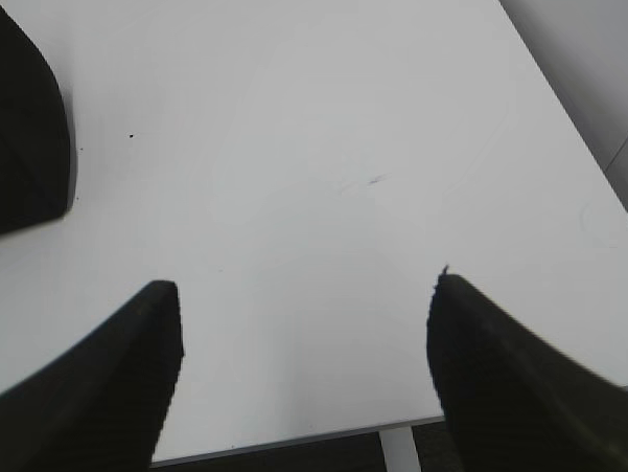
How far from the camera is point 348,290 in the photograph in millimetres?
351

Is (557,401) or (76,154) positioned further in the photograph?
(76,154)

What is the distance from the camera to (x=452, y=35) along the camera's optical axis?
48.2cm

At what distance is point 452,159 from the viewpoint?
404mm

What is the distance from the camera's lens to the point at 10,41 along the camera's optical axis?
0.371m

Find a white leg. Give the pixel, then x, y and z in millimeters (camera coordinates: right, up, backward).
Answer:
(398, 450), at (142, -360, -889)

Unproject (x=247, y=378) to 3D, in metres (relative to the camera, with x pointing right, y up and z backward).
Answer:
(-0.042, -0.088, -0.324)

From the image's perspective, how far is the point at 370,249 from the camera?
366mm

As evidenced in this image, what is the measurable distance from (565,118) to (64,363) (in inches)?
17.06

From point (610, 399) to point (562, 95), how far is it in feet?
1.632

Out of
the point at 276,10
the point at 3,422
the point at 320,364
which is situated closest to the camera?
the point at 3,422

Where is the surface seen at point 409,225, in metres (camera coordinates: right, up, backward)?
(0.069, 0.008, -0.374)

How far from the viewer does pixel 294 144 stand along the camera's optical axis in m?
0.421

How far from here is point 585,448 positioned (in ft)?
0.202

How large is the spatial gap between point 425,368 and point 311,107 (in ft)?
0.786

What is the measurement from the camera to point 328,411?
31.1cm

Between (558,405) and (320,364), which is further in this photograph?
(320,364)

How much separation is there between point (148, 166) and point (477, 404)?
1.218 ft
